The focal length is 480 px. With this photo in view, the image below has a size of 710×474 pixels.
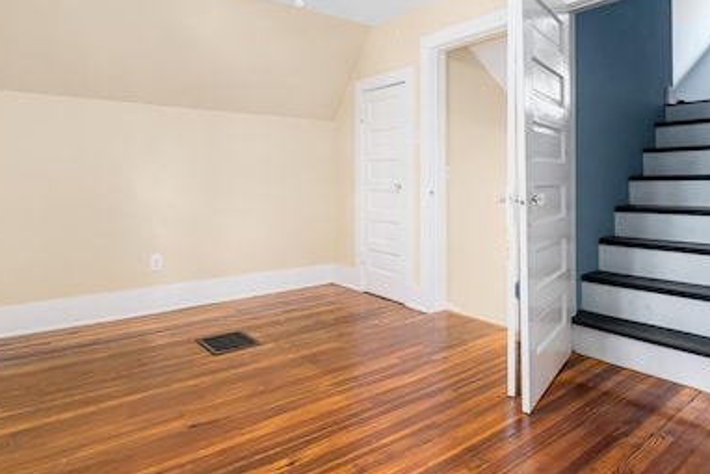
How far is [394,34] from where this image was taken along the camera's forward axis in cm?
383

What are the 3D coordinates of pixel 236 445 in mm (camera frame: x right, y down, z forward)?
(-432, 787, 2083)

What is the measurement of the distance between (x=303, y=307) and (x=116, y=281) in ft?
4.49

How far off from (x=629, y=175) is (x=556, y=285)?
1349 mm

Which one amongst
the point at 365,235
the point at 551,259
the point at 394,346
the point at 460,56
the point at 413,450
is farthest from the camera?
the point at 365,235

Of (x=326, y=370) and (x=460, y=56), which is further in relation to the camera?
(x=460, y=56)

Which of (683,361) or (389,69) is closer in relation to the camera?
(683,361)

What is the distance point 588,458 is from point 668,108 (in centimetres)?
308

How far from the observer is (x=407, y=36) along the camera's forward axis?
3.69 meters

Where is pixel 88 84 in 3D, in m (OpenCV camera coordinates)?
(-1.85, -1.10, 3.59)

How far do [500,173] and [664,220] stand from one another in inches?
48.3

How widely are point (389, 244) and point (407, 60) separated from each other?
1.54 metres

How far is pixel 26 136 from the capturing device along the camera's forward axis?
3.54 meters

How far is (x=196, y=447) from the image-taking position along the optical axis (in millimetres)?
2093

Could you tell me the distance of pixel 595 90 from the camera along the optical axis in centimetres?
292

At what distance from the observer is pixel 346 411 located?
2278 millimetres

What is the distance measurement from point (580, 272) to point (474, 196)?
1116mm

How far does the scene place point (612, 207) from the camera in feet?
10.1

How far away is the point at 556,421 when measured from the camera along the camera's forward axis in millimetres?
2067

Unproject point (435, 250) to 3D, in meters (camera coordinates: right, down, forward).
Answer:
(0.64, 0.08, 3.67)

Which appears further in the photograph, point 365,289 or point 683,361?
point 365,289

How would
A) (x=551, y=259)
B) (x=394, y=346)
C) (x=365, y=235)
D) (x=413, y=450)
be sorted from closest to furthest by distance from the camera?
(x=413, y=450), (x=551, y=259), (x=394, y=346), (x=365, y=235)

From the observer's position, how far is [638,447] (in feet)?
6.03
